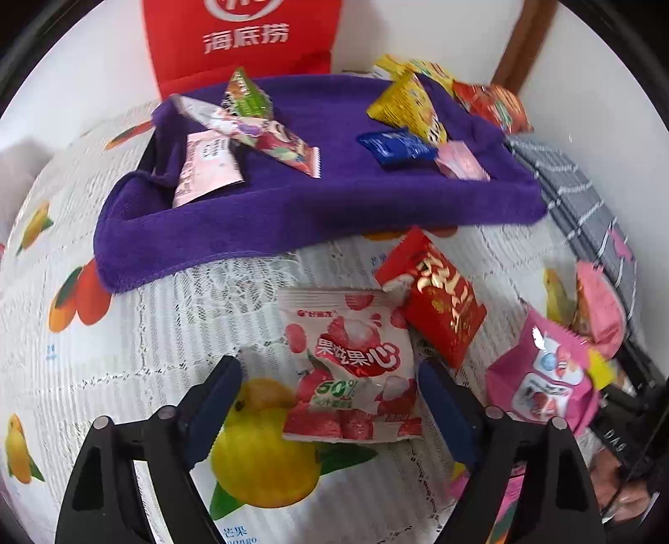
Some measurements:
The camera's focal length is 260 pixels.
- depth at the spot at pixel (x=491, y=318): 14 cm
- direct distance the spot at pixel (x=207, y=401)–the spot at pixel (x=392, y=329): 9 cm
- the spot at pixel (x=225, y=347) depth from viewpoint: 12 cm
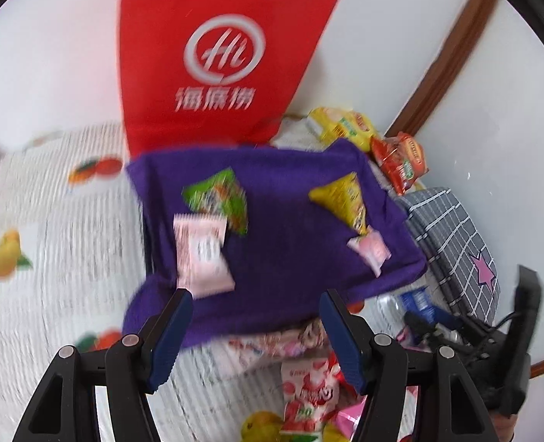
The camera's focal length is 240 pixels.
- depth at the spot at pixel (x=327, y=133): 41 cm
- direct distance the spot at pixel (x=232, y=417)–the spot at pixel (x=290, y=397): 5 cm
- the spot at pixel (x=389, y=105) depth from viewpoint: 55 cm
